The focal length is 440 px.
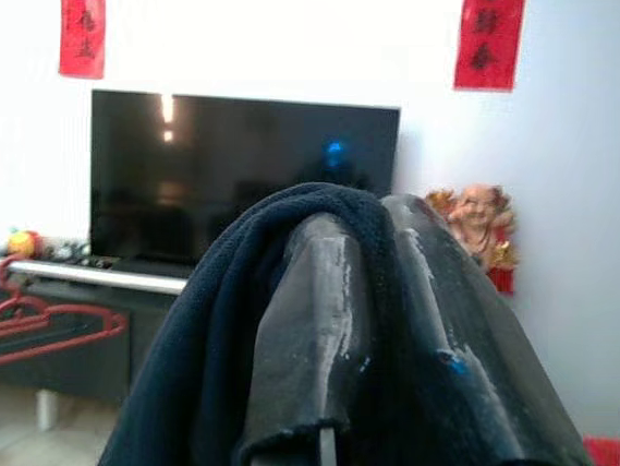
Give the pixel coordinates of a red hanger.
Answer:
(41,317)

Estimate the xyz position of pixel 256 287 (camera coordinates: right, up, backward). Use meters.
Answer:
(-0.011, -0.011, -0.091)

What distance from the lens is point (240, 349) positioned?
0.09 meters

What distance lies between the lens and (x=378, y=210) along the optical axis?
83 millimetres

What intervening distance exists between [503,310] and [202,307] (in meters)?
0.06

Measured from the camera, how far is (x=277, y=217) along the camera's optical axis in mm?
91

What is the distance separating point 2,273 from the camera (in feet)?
2.68

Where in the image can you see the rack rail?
(87, 274)

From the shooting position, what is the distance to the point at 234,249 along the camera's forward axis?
9.4cm

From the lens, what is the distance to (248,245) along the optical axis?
0.09m

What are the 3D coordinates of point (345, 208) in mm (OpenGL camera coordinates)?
(7, 5, -85)

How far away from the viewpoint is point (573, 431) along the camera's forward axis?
0.220 feet

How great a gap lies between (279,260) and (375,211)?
22mm

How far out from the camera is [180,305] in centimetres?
9.3
